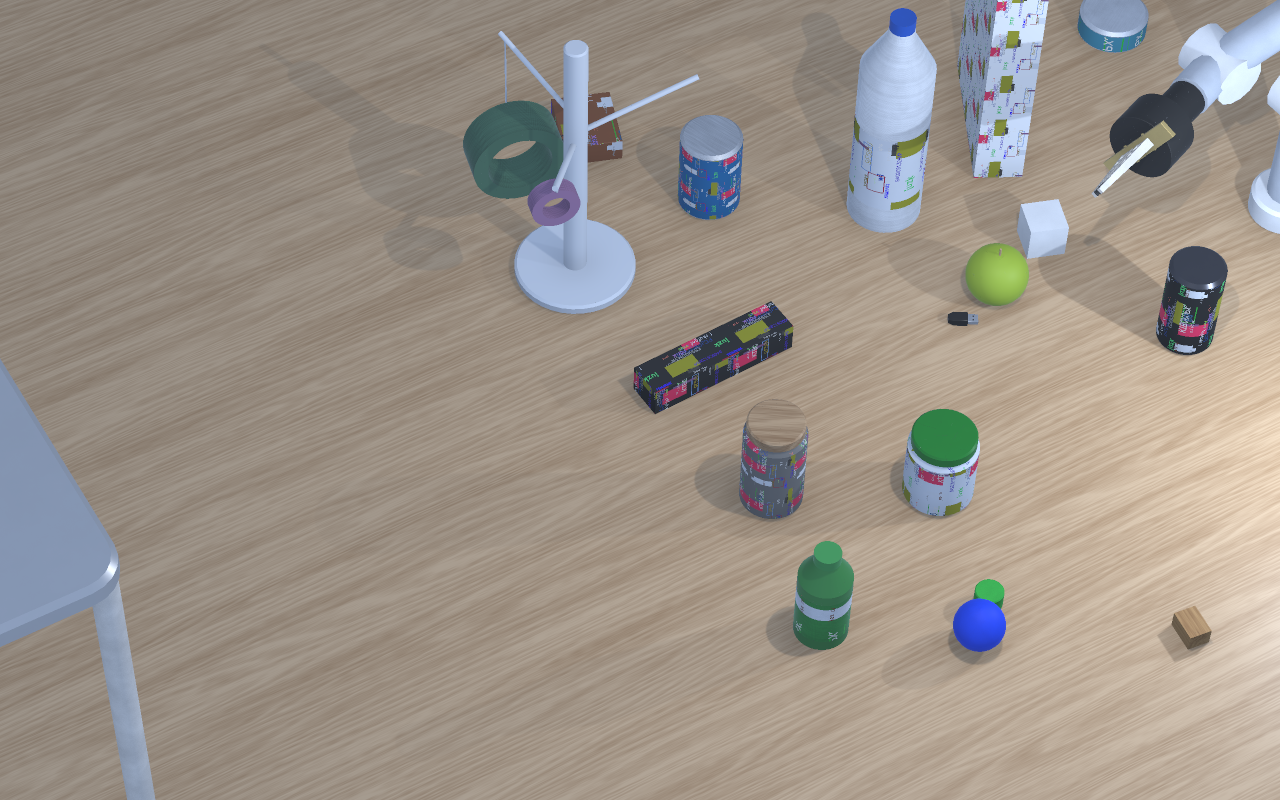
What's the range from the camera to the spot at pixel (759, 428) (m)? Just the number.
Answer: 3.72
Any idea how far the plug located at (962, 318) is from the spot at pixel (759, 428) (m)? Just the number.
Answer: 0.38
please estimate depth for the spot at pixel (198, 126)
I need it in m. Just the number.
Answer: 4.17
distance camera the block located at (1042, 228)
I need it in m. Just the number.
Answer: 4.03
